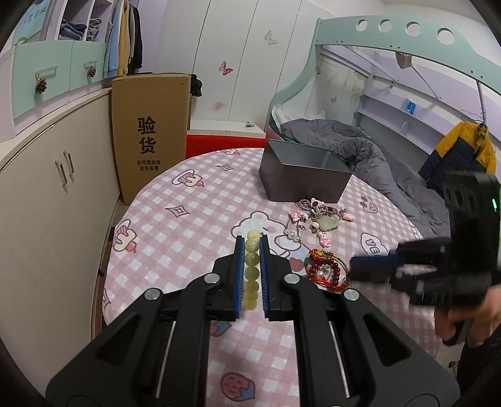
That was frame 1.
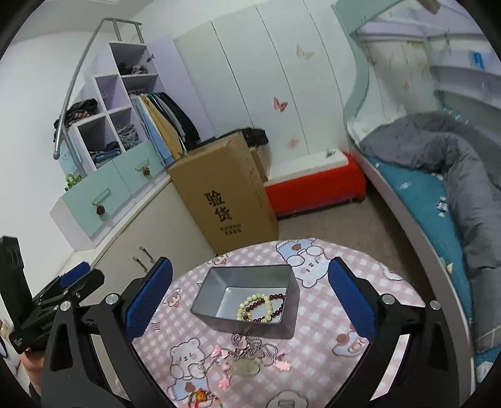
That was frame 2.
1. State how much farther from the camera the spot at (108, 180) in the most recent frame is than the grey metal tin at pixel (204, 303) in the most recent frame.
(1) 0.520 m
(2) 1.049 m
(1)
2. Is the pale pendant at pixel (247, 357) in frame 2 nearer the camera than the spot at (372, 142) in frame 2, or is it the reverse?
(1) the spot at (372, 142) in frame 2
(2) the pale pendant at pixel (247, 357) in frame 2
(2)
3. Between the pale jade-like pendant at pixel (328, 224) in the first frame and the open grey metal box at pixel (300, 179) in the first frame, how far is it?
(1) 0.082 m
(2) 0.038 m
(1)
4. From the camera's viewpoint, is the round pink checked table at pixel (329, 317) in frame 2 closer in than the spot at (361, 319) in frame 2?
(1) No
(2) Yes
(1)
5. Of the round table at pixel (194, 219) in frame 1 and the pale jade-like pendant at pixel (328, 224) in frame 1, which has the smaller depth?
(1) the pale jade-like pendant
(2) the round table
(2)
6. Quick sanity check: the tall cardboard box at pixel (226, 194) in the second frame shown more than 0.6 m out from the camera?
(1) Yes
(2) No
(1)
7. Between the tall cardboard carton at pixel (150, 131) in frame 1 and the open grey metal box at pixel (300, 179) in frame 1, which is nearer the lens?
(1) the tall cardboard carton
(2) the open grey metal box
(2)
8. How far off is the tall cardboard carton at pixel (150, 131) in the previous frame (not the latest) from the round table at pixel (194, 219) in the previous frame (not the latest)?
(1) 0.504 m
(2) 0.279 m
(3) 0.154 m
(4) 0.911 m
(4)
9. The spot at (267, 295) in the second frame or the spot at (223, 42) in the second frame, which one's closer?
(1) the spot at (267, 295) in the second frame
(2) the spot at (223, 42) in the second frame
(1)
